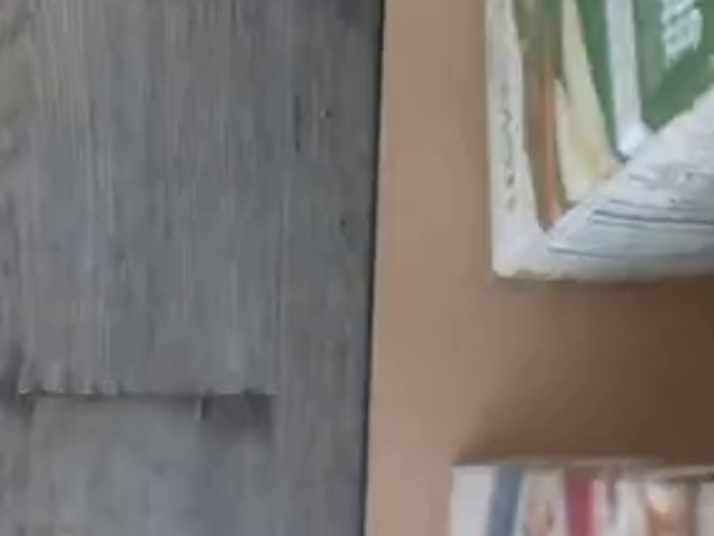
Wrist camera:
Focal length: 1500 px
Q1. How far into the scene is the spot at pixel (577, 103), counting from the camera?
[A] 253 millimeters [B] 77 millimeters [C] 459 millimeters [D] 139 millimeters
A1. A

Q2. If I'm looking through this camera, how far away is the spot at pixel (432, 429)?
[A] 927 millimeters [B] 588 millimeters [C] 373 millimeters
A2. C

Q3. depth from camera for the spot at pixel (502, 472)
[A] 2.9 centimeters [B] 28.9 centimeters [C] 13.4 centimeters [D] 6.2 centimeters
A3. B

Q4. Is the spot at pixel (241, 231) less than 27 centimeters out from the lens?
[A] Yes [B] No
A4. B

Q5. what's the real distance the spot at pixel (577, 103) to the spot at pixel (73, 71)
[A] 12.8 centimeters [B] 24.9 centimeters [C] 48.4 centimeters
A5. B

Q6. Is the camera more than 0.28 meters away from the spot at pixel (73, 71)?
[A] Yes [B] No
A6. A

